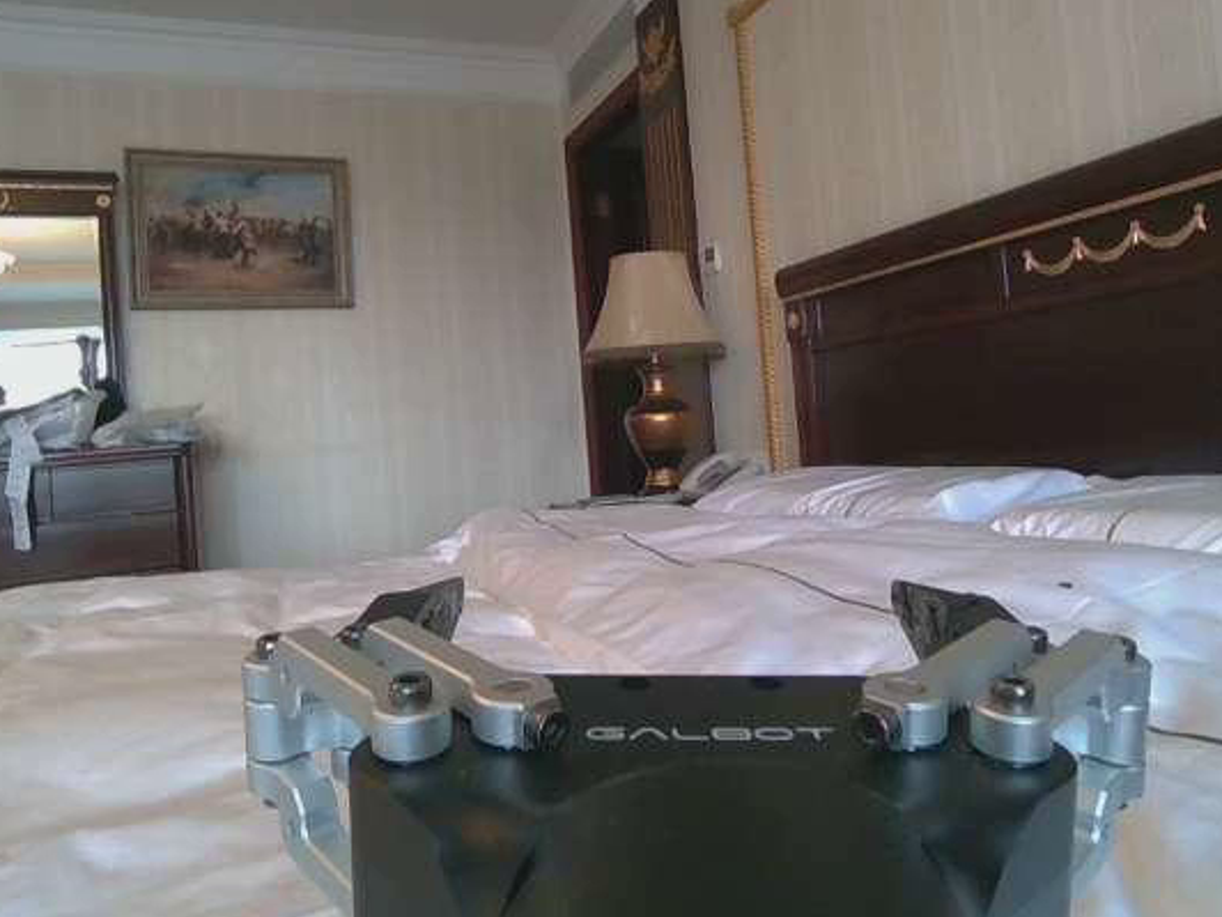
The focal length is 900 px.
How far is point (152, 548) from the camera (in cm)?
292.1
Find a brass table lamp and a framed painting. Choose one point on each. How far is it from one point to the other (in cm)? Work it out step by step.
Brass table lamp: at (653, 320), depth ~ 264.2 cm
Framed painting: at (228, 228), depth ~ 351.9 cm
Difference in the image plane ~ 170.4 cm
Depth difference = 351.9 - 264.2 = 87.7 cm
Straight-line distance = sqrt(difference in the image plane**2 + depth difference**2) = sqrt(170.4**2 + 87.7**2) = 191.6 cm
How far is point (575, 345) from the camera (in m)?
4.06
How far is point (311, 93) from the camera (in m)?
3.68
